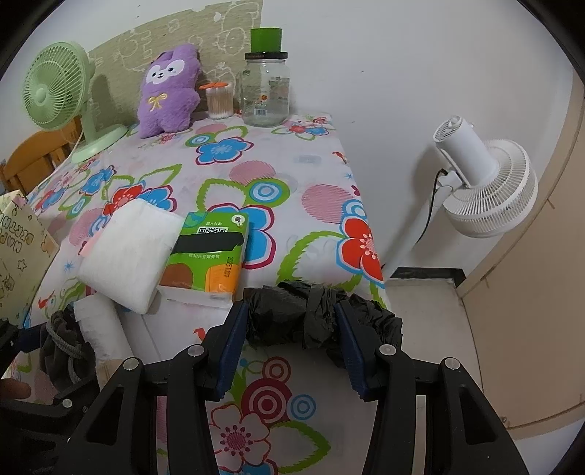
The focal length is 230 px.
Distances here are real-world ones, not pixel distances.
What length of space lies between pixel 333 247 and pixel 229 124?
0.330 meters

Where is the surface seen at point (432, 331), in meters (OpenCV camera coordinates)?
(0.677, 0.386, 0.872)

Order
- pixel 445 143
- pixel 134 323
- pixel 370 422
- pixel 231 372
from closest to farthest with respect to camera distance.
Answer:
pixel 231 372
pixel 370 422
pixel 134 323
pixel 445 143

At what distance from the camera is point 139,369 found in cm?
5.9

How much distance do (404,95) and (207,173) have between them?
489mm

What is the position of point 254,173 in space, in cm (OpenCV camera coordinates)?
(-4.3, -9.1, 25.2)

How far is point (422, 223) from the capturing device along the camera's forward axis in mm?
510

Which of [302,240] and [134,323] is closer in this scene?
[134,323]

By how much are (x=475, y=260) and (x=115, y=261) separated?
4.402 ft

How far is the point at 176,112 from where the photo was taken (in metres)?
0.324

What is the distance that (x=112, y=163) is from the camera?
284 mm

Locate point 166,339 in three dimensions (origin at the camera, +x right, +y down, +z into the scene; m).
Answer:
(-0.084, 0.061, 0.127)

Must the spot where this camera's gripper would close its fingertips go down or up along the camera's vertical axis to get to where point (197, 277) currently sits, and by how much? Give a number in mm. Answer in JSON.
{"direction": "up", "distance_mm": 19}

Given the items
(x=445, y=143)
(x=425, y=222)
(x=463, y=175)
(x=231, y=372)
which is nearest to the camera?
(x=231, y=372)

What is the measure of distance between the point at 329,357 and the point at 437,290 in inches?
46.34

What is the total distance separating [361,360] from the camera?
0.239 feet

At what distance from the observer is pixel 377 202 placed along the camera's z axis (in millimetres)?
660

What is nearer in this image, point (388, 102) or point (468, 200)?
point (468, 200)

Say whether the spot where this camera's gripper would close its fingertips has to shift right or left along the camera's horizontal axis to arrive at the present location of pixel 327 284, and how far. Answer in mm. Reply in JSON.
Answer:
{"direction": "right", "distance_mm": 25}

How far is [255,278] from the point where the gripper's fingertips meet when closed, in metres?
0.046

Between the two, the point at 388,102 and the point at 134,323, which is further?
the point at 388,102

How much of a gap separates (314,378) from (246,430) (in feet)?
0.174

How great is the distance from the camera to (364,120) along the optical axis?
0.464 metres

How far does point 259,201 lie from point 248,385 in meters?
0.165

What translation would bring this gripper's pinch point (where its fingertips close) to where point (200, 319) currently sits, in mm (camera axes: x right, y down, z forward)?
(-63, 10, 11)

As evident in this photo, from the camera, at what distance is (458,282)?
998 millimetres

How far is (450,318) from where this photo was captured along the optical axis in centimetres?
90.7
